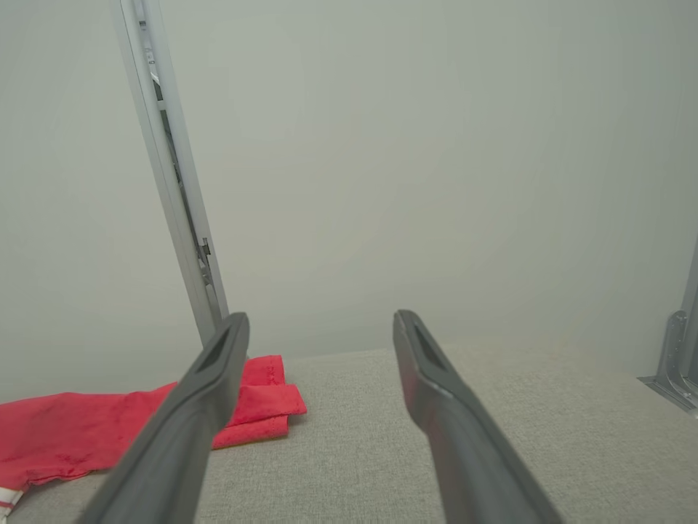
the surface at x=533, y=318 depth estimate ... 77 cm.
the surface at x=229, y=76 depth estimate ... 62 cm.
the surface at x=355, y=44 depth estimate ... 62 cm.
the surface at x=253, y=373 depth estimate ... 38 cm.
the surface at x=466, y=357 depth estimate ... 44 cm.
the surface at x=556, y=242 depth estimate ... 73 cm.
d(the surface at x=355, y=44, the surface at x=229, y=76) ... 22 cm.
the surface at x=533, y=318 / the surface at x=556, y=242 distance ... 16 cm.
